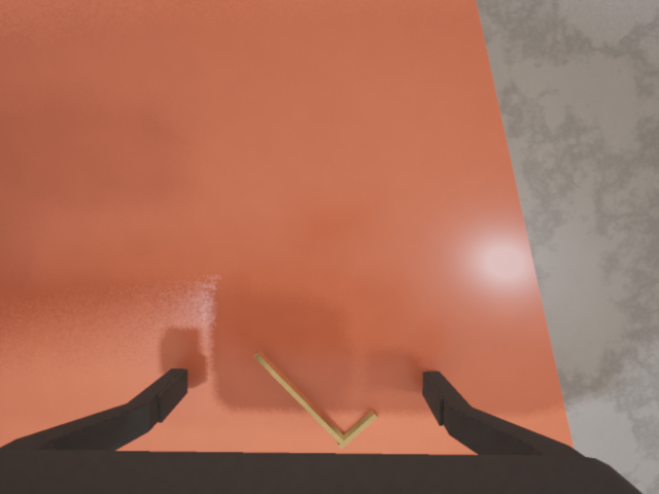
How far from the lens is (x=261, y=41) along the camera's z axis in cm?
12.2

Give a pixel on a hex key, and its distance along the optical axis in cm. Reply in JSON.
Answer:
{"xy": [312, 408], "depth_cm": 13.1}

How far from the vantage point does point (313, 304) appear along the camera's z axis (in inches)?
5.13

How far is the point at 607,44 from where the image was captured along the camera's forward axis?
122 mm

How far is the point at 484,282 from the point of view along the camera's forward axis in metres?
0.13

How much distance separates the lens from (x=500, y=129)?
124 millimetres

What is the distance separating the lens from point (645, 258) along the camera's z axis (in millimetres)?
128

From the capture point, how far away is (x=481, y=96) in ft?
0.40

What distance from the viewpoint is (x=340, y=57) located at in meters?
0.12
